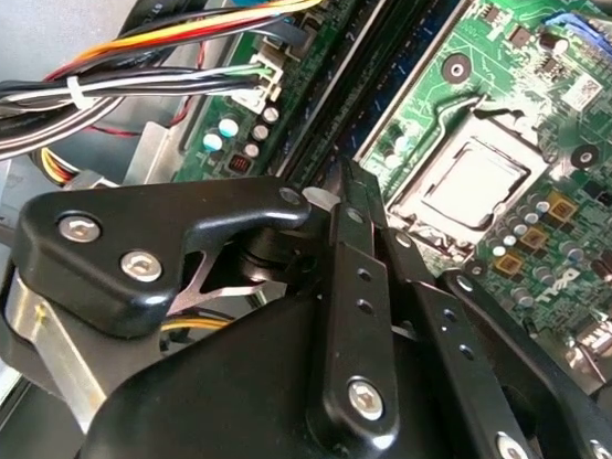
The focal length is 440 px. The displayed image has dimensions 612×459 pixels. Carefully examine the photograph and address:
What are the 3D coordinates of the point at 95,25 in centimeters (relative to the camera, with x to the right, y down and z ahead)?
(-8.8, -8.5, 18.1)

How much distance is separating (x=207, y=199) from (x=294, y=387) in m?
0.048

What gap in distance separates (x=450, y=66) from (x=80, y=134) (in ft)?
0.548

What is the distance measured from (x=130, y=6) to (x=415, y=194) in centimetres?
14.5

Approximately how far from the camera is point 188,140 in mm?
199

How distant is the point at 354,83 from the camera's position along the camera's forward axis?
0.535 feet

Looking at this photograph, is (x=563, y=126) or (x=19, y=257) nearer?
(x=19, y=257)

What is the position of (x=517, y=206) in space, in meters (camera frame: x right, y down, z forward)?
(0.099, -0.011, 0.202)

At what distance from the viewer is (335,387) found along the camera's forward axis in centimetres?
6.5

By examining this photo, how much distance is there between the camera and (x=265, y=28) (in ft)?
0.419

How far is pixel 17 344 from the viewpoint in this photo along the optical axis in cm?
8.0

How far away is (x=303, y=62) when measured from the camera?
0.545 ft

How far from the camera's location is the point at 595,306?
239 mm

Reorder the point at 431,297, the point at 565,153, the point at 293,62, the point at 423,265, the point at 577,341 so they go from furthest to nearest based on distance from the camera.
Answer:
the point at 577,341 > the point at 565,153 > the point at 293,62 > the point at 423,265 > the point at 431,297

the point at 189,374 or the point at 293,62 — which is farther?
the point at 293,62

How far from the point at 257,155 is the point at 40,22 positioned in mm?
105

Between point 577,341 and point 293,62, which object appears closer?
point 293,62

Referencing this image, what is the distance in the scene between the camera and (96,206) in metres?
0.081

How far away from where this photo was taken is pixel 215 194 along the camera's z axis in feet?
0.336

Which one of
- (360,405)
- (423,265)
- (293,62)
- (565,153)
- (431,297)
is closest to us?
(360,405)

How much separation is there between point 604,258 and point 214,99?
20.6 centimetres

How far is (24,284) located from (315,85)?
0.415 feet

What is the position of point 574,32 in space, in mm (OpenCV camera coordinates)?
(98, -72, 153)
